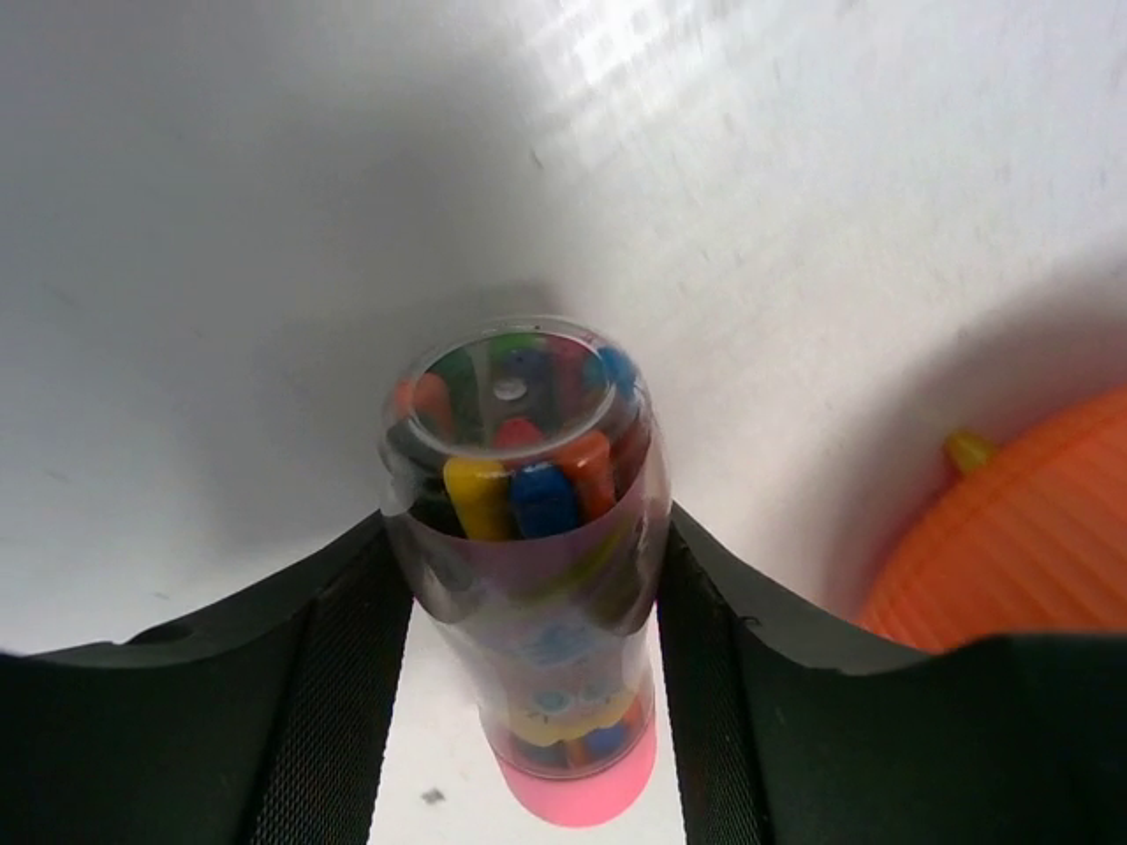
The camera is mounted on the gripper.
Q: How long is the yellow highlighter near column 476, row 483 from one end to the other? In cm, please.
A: 1.2 centimetres
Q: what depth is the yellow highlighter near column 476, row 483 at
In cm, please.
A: 10.0 centimetres
